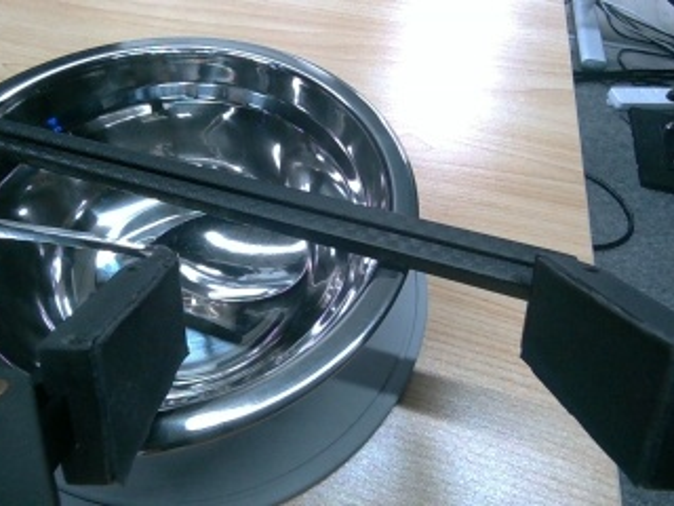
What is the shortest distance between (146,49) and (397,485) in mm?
159

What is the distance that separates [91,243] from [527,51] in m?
0.25

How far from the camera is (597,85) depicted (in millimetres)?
1387

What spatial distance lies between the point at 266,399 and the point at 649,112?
153.7 centimetres

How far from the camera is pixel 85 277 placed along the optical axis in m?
0.14

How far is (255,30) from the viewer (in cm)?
25.7

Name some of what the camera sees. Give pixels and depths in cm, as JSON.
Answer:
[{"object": "black stick", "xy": [215, 199], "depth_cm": 9.6}, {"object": "shiny bowl", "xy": [321, 127], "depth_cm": 15.3}]

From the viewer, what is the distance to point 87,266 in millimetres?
138

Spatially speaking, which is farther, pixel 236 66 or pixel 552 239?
pixel 552 239

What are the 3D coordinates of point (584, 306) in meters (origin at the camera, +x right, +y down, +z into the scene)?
(0.040, 0.009, 0.077)

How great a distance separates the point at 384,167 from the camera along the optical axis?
130mm

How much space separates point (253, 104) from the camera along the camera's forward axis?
0.533 ft

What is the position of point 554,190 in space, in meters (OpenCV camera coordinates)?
(0.093, -0.027, 0.201)

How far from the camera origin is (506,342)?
15.6cm

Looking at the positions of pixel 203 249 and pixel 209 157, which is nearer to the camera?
pixel 203 249

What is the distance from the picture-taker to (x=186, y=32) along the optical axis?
25.1 cm

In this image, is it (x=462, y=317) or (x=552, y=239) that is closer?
(x=462, y=317)

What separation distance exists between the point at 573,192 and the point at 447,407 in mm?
117
